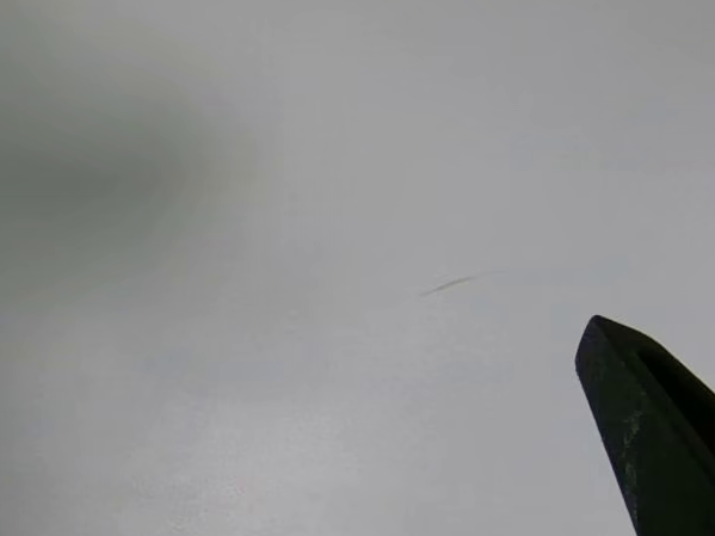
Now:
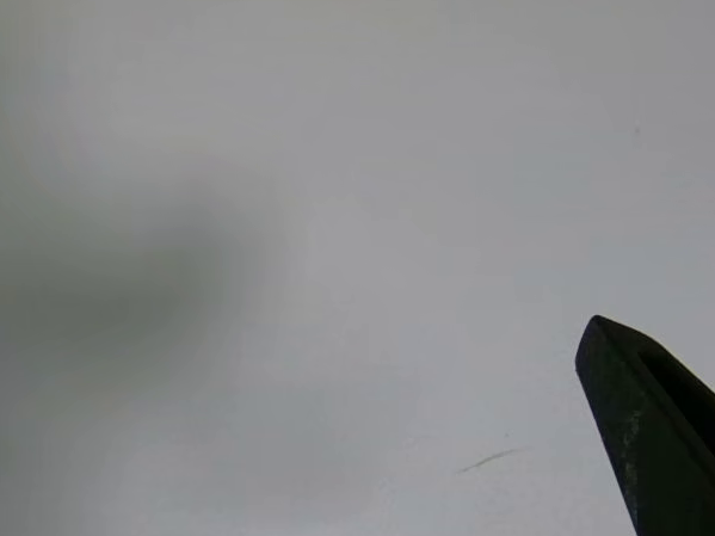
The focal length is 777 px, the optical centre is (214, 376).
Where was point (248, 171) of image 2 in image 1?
out of view
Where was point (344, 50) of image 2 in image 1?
out of view
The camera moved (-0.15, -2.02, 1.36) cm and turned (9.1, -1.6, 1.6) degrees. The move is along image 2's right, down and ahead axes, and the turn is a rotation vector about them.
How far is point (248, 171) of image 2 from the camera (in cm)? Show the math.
Match in image 1: out of view, so can't triangulate
Depth by eye ≈ 26.3 cm
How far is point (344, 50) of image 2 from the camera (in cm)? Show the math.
Match in image 1: out of view, so can't triangulate
Depth by eye ≈ 26.9 cm
